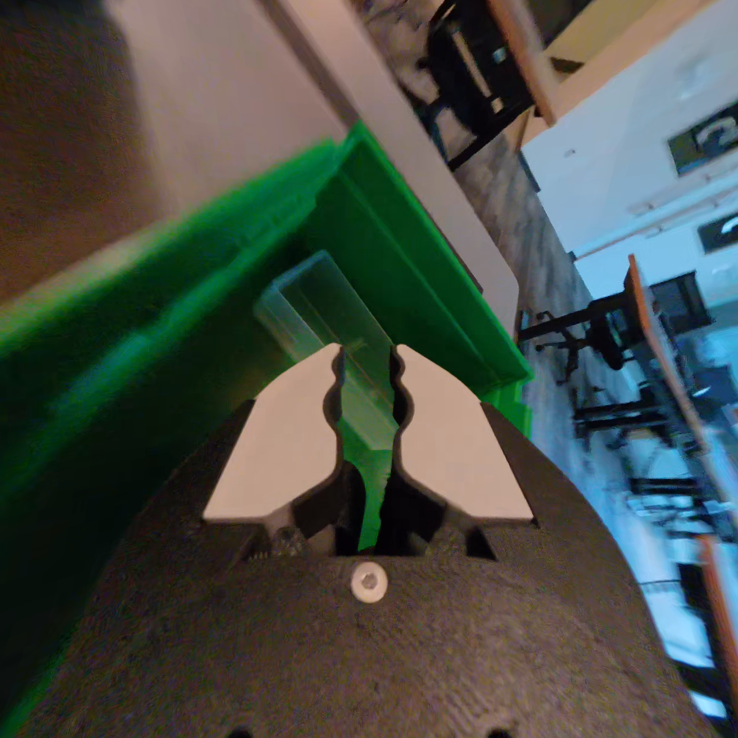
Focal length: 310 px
Answer this for the image: pixel 710,667 closer to the camera than pixel 650,168? Return a boolean.
Answer:
true
the depth at pixel 173,195, in cm? Leave out the unit.
Answer:
19.7
Please estimate how far pixel 378,260 lies from pixel 173,195. Report lengths in cm. Leave out the unit.
Answer:
13.7
Depth of pixel 413,251 from the viewer, in cm? Leave out the unit.
Answer:
20.9
Tell me how far into the scene pixel 498,188 sits, measured from the camera. Report lengths in cm. Leave out the unit.
Answer:
295.8
Need to know the nearer one: pixel 461,402 or pixel 378,260.
Answer:
pixel 461,402
Based on this photo, what's the distance between pixel 461,402 and pixel 710,667, in cm? Leave out the unit.
Answer:
147.3
